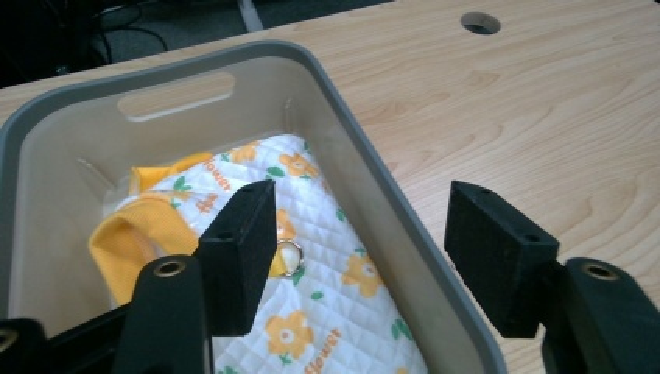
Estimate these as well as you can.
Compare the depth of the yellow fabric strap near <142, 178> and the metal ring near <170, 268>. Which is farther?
yellow fabric strap
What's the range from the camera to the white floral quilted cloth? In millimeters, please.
197
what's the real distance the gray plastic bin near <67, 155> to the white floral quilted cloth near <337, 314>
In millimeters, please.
214
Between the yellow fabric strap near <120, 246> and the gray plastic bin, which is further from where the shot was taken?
gray plastic bin
